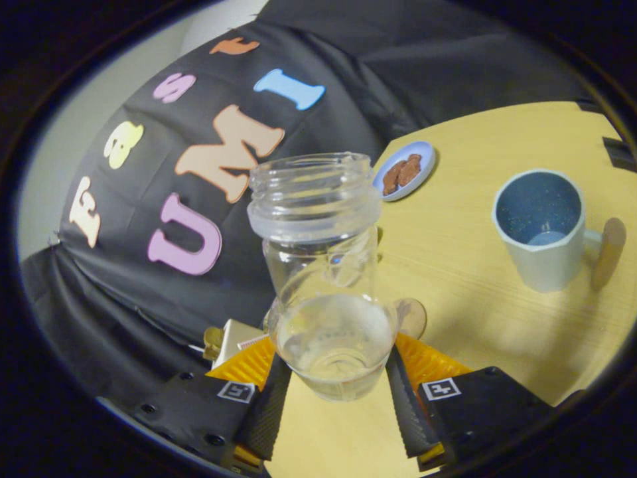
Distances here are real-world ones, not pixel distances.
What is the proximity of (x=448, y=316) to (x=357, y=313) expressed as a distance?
0.185 metres

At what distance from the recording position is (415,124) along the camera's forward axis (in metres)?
0.759

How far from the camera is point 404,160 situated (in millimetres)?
506

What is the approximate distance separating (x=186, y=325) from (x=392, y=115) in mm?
1313

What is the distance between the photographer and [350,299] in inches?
3.41

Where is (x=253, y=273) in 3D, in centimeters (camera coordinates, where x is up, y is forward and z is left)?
(-13.7, 72.9, 23.1)

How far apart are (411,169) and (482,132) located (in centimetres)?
22.7

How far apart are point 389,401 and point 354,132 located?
88.1cm

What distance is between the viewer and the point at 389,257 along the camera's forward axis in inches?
13.72

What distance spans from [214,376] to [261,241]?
26.05 inches

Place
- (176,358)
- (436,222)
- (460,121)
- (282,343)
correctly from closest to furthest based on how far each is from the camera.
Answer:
(282,343) → (436,222) → (460,121) → (176,358)

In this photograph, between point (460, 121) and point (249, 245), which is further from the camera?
point (249, 245)

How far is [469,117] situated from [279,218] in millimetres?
701

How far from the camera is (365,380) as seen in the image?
0.308 ft

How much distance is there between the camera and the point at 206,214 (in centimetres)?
66.0

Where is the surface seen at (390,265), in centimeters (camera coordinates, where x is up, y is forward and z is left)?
(-5.0, 33.5, -11.6)

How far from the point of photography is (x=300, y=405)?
25.8 cm

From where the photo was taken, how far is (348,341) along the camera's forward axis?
8.7cm

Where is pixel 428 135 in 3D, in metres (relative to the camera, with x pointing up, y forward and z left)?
(0.372, 0.536, -0.327)

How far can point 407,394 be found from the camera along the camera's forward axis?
2.39 inches

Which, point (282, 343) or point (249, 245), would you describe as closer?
point (282, 343)

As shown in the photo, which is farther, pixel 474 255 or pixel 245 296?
pixel 245 296

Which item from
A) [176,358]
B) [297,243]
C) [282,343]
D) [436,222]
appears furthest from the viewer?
[176,358]
